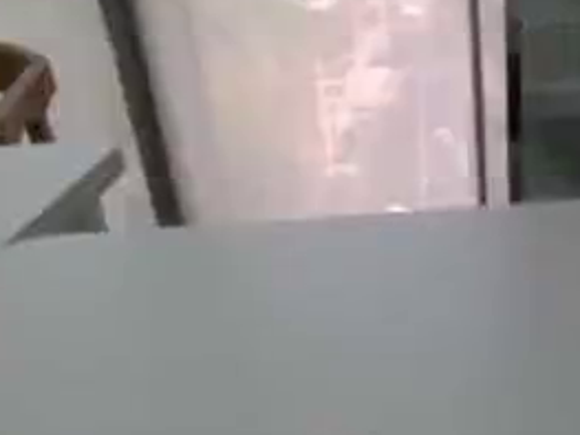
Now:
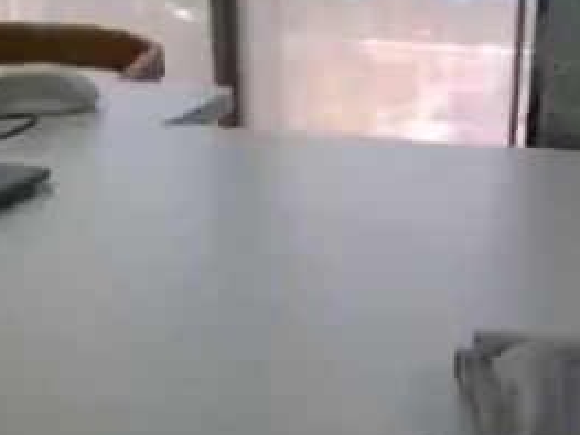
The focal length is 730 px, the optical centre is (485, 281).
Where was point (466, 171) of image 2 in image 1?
[475, 274]
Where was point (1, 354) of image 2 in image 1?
out of view
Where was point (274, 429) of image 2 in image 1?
out of view
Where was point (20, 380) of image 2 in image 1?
out of view
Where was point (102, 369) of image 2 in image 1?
out of view
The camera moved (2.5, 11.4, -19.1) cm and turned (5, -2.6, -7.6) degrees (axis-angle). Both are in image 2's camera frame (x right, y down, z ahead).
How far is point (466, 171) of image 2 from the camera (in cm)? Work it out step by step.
Same point in image 1: (475, 274)
Lens distortion: small
Corrected for the turn = (475, 274) rotated by (-5, 2.6, 7.6) degrees = (505, 339)
Disparity in y = 339 - 171 = 168 px
Pixels from centre = 339 - 281 = 58 px
Depth = (focal length * move down - pixels from centre * move ahead) / disparity = (730 * 11.4 - 58 * (-19.1)) / 168 = (8322 - (-1107.8)) / 168 = 9429.8 / 168 = 56.1 cm
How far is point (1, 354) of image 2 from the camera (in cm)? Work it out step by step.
Same point in image 1: out of view, so can't triangulate
Depth ≈ 27.8 cm
